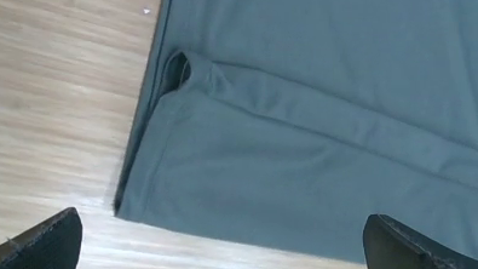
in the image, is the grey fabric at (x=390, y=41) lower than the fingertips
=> no
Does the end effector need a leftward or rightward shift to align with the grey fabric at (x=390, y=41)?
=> right
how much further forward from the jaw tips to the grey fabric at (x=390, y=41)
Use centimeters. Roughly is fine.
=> 22
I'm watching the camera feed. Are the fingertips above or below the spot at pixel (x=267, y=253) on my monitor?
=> above
